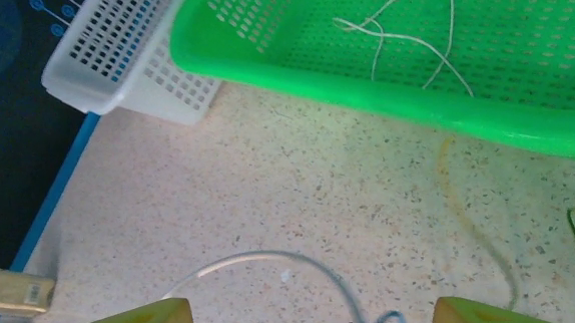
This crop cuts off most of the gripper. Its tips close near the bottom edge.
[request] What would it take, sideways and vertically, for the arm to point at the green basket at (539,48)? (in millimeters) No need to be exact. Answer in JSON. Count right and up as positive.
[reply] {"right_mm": 142, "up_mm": 35}
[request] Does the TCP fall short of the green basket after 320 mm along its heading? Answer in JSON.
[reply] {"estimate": false}
